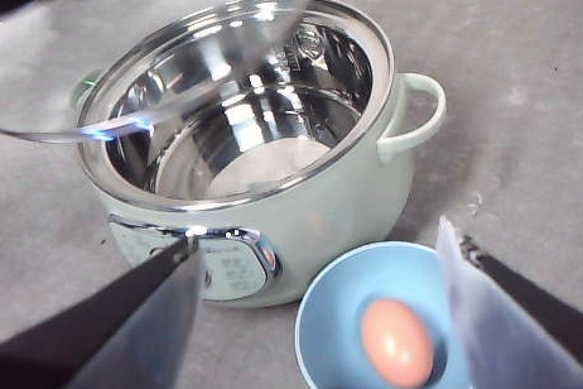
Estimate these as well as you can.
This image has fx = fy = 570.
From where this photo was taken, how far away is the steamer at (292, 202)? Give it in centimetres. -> 34.8 cm, roughly.
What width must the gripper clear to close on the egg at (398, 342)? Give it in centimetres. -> It's about 4.2 cm across.
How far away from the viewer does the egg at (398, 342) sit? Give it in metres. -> Depth: 0.359 m.
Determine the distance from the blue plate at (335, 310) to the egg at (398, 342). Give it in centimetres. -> They're about 5.0 cm apart.
